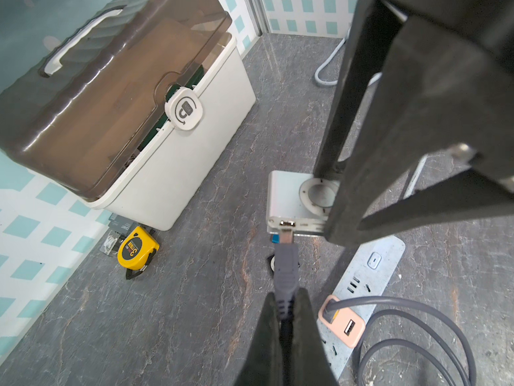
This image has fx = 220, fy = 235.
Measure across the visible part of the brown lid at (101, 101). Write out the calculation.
Physical size ~ 30.7 cm
Edges: (25, 166), (219, 4)
Apparent size = sqrt((219 - 25)**2 + (166 - 4)**2) = 253 px
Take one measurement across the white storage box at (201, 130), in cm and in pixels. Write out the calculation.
Physical size ~ 30.5 cm
Edges: (126, 216), (248, 78)
Apparent size = sqrt((248 - 126)**2 + (216 - 78)**2) = 184 px
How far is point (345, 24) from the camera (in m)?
0.548
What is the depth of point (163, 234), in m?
0.392
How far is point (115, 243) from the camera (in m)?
0.386
